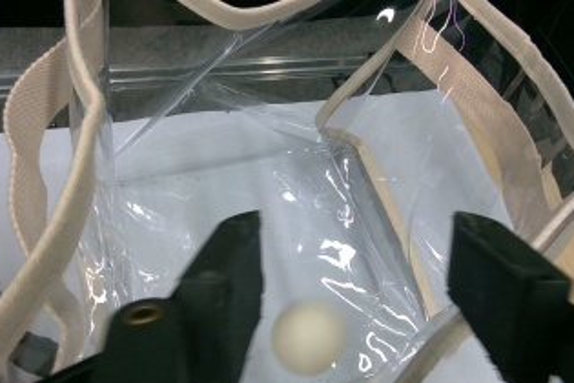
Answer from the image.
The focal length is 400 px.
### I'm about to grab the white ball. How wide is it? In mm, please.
55 millimeters or so.

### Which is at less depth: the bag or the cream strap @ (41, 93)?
Pretty sure it's the cream strap.

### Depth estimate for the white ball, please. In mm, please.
Around 305 millimeters.

